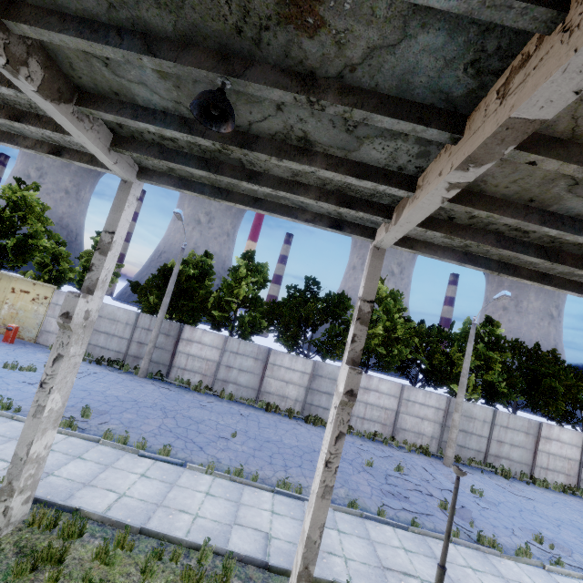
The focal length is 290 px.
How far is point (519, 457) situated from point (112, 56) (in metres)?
26.4

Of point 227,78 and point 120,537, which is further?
point 120,537

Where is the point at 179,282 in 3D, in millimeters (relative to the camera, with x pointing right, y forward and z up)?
(-8248, 21547, 640)

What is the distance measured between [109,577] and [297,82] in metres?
8.76

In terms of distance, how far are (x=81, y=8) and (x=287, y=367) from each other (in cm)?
1784

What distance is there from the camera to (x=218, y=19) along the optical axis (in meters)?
3.14

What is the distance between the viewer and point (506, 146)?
2.90 meters

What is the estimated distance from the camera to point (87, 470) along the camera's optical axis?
8219mm

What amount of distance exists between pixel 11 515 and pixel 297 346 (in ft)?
56.0

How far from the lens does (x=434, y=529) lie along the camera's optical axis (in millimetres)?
9961

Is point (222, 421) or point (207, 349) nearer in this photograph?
point (222, 421)

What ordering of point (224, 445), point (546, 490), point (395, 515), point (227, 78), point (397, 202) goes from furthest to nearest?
1. point (546, 490)
2. point (224, 445)
3. point (395, 515)
4. point (397, 202)
5. point (227, 78)

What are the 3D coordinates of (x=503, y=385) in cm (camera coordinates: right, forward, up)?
(1595, 2195, -710)

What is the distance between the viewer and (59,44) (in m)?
3.64

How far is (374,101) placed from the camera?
344 centimetres

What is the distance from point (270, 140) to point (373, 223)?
296cm

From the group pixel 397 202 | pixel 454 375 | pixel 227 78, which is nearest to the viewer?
pixel 227 78

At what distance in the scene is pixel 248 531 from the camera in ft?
24.5

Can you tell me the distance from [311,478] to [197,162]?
11471mm

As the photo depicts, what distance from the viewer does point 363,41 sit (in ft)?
9.75

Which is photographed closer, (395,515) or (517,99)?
(517,99)

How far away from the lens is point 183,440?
37.7 ft

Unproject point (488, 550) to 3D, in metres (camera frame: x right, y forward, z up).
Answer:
(6.34, 9.38, -8.33)
